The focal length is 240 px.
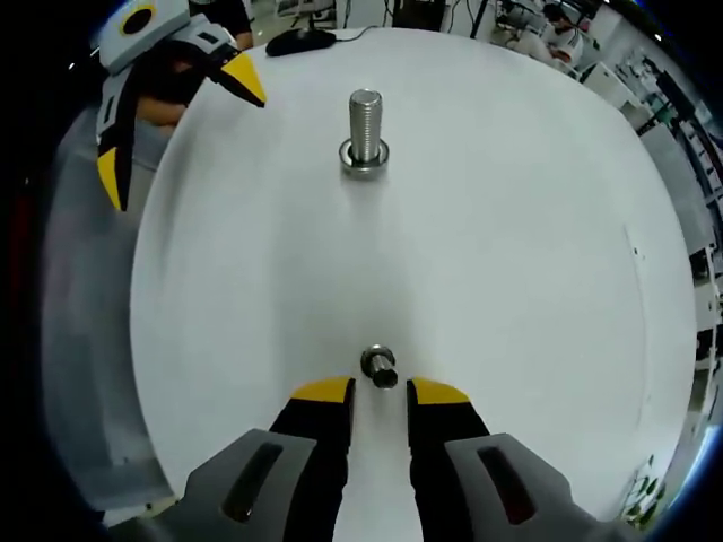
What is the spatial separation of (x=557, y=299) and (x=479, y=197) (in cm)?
10.4

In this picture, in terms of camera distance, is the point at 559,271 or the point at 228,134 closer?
the point at 559,271

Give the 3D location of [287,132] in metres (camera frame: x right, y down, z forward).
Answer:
(-0.075, -0.130, 0.180)

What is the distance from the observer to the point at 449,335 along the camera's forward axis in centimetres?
14.2

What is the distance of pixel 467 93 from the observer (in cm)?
20.2

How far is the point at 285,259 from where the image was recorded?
152 mm

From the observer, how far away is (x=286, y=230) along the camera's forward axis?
0.16 m

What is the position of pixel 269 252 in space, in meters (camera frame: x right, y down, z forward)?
(-0.069, -0.016, 0.153)

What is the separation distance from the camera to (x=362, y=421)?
0.13m

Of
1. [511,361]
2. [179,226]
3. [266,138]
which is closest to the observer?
[511,361]

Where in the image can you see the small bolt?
[379,364]

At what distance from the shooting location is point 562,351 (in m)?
0.14

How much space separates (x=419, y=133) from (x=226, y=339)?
0.732 feet

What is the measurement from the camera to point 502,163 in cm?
17.6

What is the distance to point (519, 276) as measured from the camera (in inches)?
5.96

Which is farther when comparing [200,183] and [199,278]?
[200,183]

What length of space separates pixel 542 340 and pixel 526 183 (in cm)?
13.6

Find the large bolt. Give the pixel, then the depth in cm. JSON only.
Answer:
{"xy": [364, 134], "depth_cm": 12.8}

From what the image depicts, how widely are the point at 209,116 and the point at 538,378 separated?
42.4 centimetres
